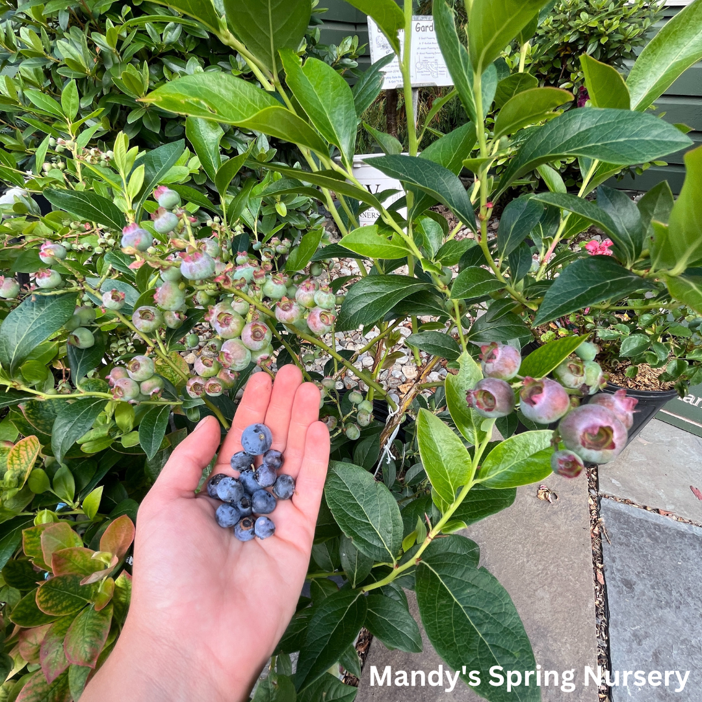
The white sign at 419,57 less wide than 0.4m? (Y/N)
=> Y
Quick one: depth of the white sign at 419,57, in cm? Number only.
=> 154.0
